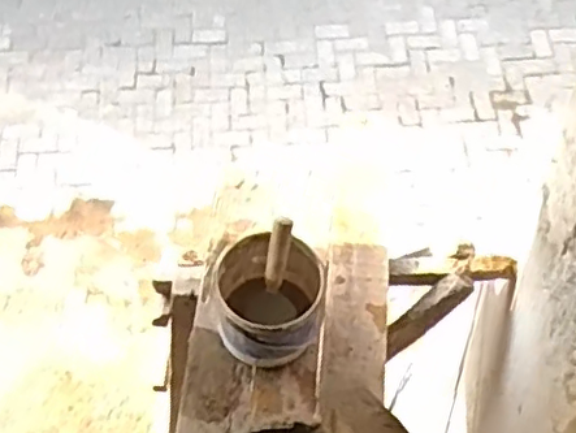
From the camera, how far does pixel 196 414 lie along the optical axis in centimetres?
130.1

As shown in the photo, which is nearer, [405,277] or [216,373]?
[216,373]

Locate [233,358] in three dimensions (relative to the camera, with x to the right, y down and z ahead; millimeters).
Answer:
(-98, 254, 1346)

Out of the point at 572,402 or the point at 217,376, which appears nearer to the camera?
the point at 572,402

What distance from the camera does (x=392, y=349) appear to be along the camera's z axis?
1.571m

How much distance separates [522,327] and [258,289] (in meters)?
0.524

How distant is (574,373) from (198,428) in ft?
2.045

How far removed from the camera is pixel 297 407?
1331 mm

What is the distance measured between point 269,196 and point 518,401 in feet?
2.094

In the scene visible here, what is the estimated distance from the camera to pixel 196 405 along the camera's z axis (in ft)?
4.279

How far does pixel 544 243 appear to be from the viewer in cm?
133.4

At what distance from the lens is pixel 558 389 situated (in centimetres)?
123.0

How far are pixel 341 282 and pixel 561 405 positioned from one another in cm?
43.2

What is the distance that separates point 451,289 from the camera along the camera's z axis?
147.9 centimetres

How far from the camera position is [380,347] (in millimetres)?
1360

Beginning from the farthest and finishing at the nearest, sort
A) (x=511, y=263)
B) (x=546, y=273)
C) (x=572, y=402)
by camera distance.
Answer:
(x=511, y=263) → (x=546, y=273) → (x=572, y=402)

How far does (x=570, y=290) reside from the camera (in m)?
1.218

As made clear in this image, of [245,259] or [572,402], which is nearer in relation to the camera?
[572,402]

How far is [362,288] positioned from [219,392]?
0.327 metres

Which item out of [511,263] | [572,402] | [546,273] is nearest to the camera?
[572,402]

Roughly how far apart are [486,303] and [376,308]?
41.9 centimetres

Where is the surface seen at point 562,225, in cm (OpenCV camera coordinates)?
(45.8, 1.5, 126.0)

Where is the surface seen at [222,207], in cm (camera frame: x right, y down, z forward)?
(-13.2, -1.8, 152.4)
